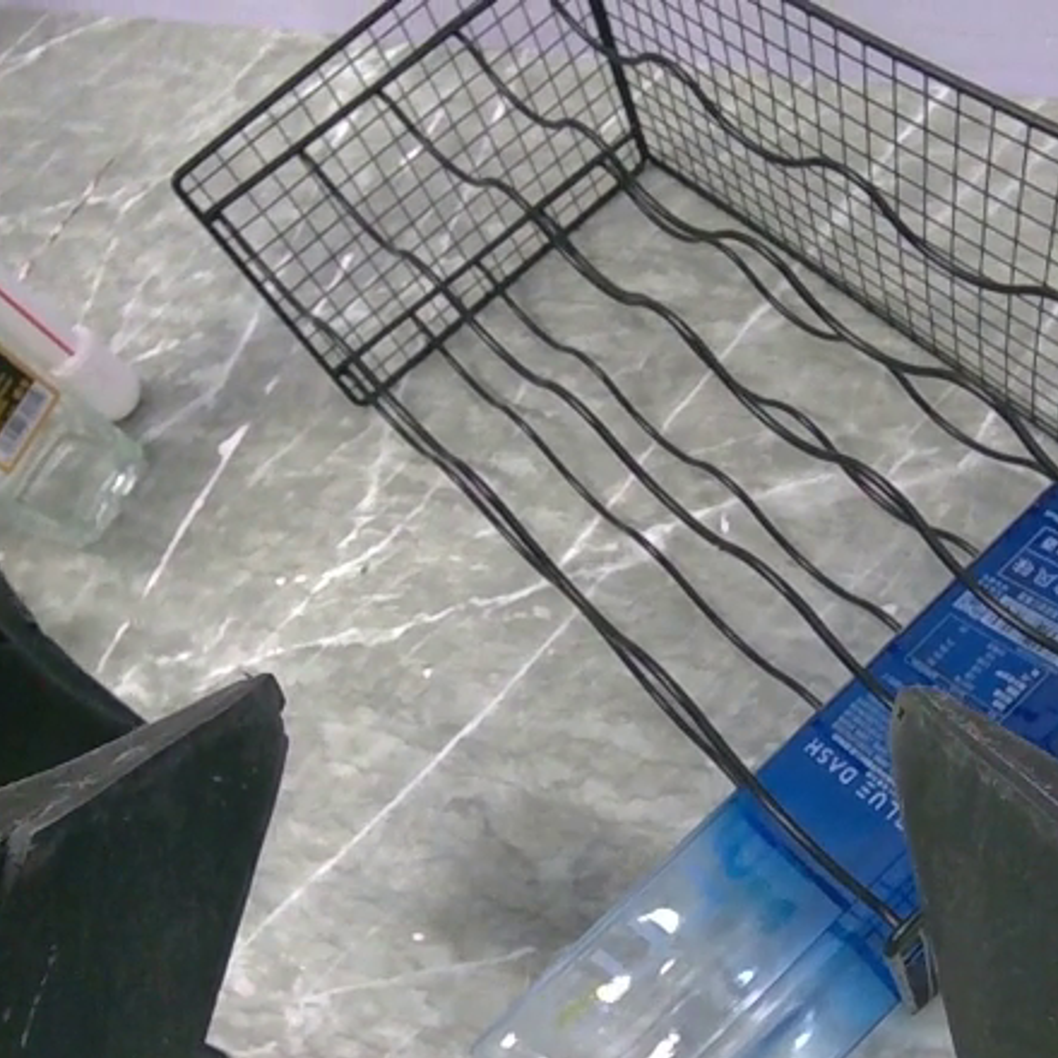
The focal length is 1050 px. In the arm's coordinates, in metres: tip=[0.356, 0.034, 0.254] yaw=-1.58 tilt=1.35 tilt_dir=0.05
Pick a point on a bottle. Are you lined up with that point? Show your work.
Bottle: pixel (698, 1011)
Going straight down, the gripper lands at: (760, 903)
Error right in the picture ≈ -0.018 m
Error up in the picture ≈ -0.028 m
Picture right, in the arm's axes = (cos(yaw), sin(yaw)) = (cos(-1.58), sin(-1.58)) = (-0.009, -1.000)
Picture up, in the arm's axes = (-sin(yaw), cos(yaw)) = (1.000, -0.009)
Move = error right × picture right + error up × picture up = -0.018 × (-0.009, -1.000) + (-0.028) × (1.000, -0.009) = (-0.028, 0.018) m
Goal = tip + move = (0.356, 0.034) + (-0.028, 0.018) = (0.328, 0.052) m
Distance to move = √((-0.028)² + 0.018²) = 0.033 m
Lined up (within 0.02 m)? 0.033 ≥ 0.02, so no
